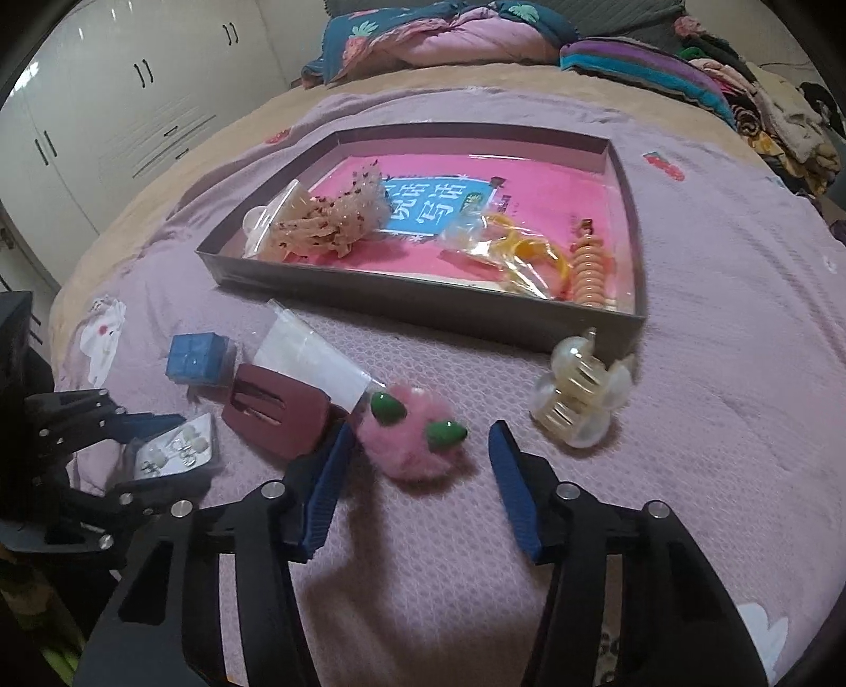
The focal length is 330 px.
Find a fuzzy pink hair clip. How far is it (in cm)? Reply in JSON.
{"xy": [410, 435], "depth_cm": 11.3}
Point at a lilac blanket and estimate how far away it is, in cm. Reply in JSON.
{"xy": [421, 590], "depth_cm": 9.9}
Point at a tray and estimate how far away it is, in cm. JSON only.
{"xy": [442, 302], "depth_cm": 14.6}
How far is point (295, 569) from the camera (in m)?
0.109
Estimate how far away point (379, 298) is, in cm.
16.2
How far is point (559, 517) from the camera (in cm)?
6.5
